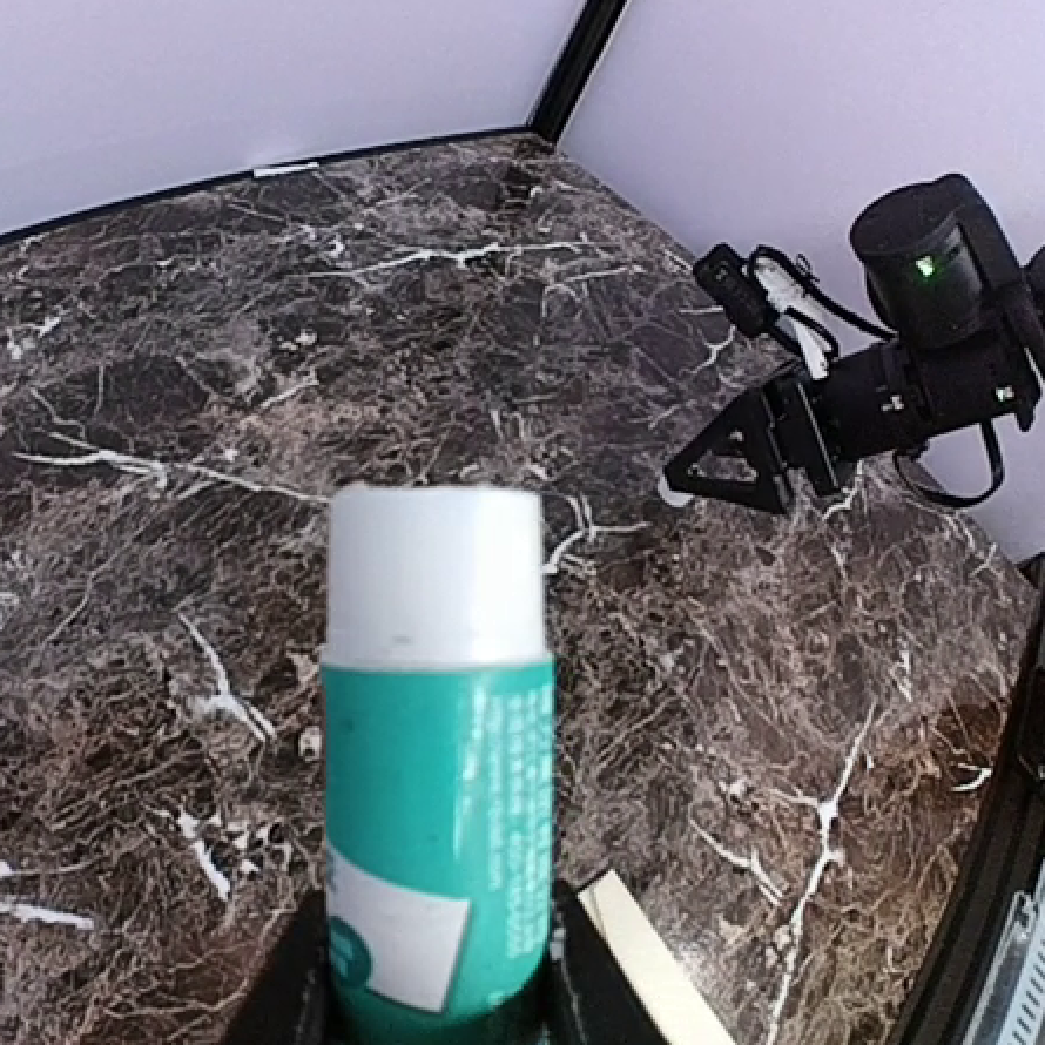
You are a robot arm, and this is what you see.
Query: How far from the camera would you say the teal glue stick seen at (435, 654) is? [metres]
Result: roughly 0.07 m
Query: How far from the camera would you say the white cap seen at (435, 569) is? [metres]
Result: roughly 0.07 m
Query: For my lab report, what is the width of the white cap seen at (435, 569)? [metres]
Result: roughly 0.02 m
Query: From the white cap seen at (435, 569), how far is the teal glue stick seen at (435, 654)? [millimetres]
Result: roughly 8 mm
